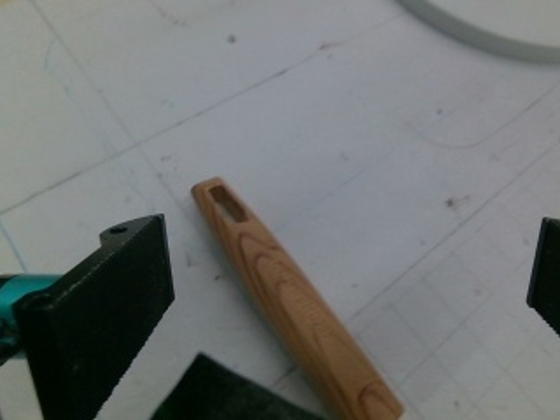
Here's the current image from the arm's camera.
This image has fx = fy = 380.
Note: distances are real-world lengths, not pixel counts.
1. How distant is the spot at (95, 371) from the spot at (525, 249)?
17.9 cm
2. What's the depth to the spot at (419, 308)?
15.6 cm
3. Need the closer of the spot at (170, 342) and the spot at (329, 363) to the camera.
the spot at (329, 363)
